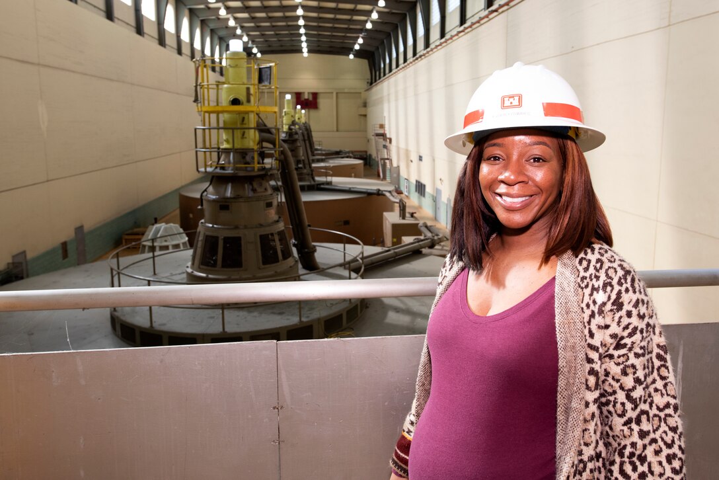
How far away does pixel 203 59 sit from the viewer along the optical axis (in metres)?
8.16

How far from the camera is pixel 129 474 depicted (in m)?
2.36

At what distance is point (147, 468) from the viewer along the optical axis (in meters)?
2.35

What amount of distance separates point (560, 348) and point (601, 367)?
0.12m

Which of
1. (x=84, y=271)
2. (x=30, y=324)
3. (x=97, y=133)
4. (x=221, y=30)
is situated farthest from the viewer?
(x=221, y=30)

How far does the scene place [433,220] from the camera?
24.3m

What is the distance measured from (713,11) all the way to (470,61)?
38.5 ft

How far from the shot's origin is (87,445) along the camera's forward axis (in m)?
2.32

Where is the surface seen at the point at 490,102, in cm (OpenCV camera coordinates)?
(36, -39, 163)

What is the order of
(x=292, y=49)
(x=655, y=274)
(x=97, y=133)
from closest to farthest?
(x=655, y=274)
(x=97, y=133)
(x=292, y=49)

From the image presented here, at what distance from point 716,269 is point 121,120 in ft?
62.6

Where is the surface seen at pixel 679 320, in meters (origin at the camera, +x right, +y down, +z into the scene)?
(3.81, 0.96, 6.97)

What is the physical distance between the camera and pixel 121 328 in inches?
322

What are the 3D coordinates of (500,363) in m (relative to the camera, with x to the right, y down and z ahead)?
(0.35, 0.31, 1.46)

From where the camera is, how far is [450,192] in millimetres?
21250

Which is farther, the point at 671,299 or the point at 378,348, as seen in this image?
the point at 671,299

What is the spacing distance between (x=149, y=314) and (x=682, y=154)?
6901 mm

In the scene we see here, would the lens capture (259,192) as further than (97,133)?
No

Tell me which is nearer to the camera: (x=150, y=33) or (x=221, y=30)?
(x=150, y=33)

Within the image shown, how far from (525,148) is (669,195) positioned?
646 cm

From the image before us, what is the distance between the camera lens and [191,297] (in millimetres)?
2172

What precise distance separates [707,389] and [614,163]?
659cm

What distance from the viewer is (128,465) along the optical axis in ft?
7.70
